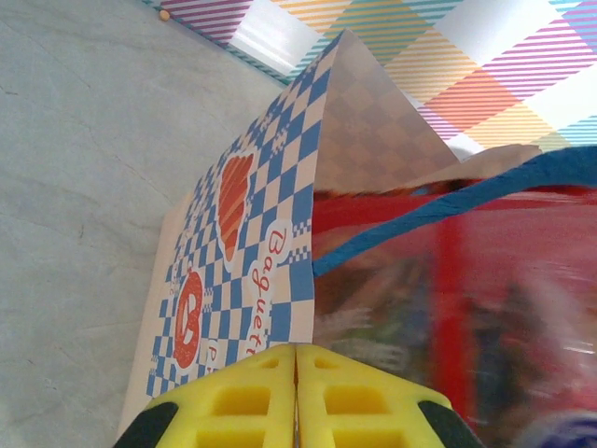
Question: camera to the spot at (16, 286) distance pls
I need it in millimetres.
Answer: Approximately 287 millimetres.

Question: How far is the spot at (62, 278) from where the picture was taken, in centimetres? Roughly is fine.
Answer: Approximately 30 centimetres.

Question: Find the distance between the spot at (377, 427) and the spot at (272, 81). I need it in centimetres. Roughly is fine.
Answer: Approximately 48 centimetres.

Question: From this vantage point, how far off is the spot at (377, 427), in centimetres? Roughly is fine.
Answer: Approximately 6 centimetres.

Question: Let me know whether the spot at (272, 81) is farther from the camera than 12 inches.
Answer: Yes.

